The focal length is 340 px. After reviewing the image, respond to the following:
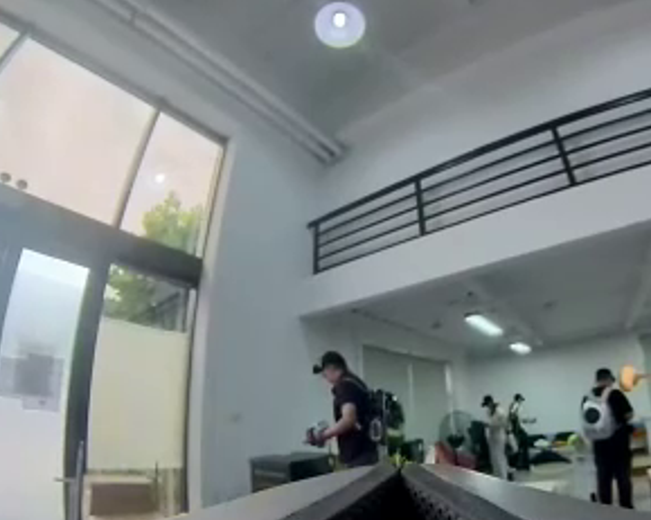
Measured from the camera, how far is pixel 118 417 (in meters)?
2.456

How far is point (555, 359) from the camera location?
5.013 meters

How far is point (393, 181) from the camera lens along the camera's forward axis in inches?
150.23

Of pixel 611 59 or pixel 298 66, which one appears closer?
pixel 611 59

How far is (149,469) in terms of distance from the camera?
2.452 metres

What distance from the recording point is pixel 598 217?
6.768 feet

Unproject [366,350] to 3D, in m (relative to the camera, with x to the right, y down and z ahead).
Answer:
(0.562, 1.291, 4.724)

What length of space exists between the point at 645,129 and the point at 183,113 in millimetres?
4691

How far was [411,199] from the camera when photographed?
356.7 cm

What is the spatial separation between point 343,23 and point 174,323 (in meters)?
3.412

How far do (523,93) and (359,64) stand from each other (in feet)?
7.412

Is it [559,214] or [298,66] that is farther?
[298,66]

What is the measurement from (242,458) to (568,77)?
4.892 m

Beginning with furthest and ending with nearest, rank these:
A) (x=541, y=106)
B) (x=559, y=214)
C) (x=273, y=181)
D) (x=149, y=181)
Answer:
(x=273, y=181) > (x=149, y=181) > (x=541, y=106) > (x=559, y=214)

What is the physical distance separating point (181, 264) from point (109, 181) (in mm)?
1045

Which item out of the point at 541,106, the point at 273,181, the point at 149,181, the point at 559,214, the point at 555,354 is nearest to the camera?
the point at 559,214

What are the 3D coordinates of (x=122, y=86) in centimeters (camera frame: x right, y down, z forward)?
(-220.8, -187.1, 335.6)

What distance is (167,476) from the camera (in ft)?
8.320

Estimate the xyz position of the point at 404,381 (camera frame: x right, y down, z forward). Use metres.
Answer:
(1.256, 1.992, 5.206)

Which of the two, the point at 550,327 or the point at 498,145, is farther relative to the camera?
the point at 550,327

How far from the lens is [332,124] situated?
4708 millimetres

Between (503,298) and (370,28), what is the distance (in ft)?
12.751

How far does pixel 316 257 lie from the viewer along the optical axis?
13.865ft
